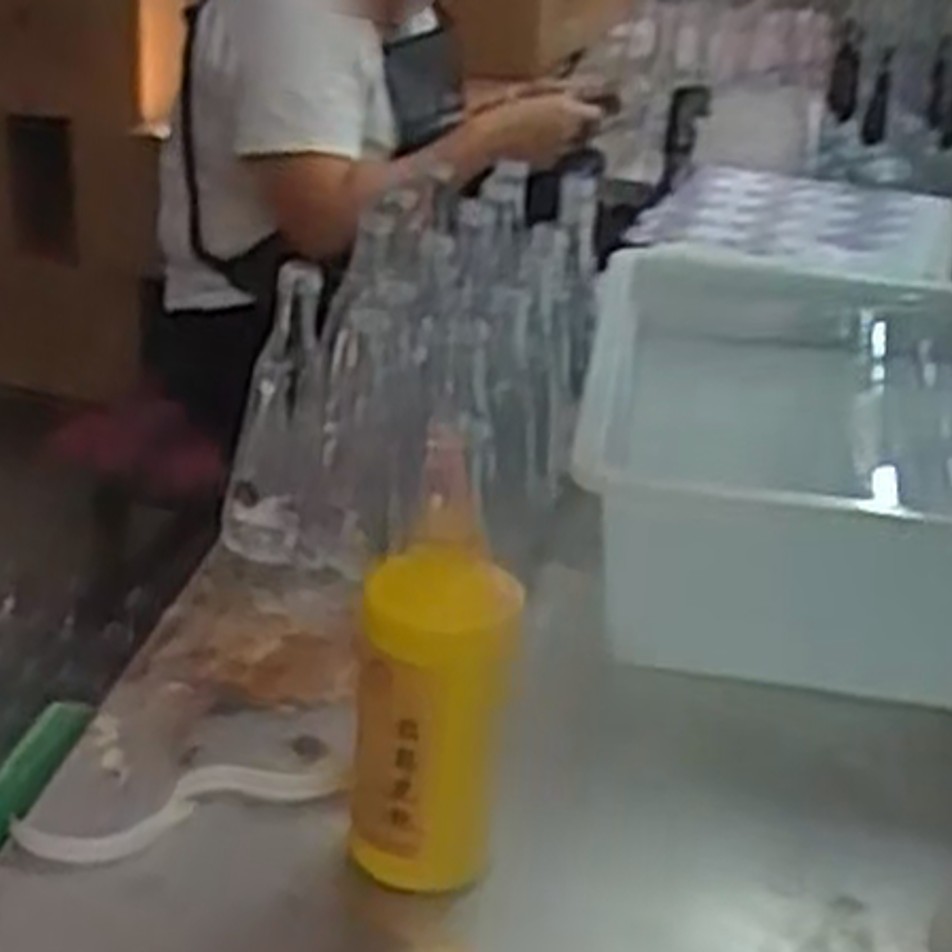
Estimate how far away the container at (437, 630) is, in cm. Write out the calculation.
Edges: (460, 434), (390, 887)
Actual size ≈ 24.3 cm
Size in the image = sqrt((460 - 390)^2 + (887 - 434)^2) = 458 px
Focal length ≈ 1700 px
Distance = focal length * actual size / size in the image = 1700 * 24.3 / 458 = 90.2 cm
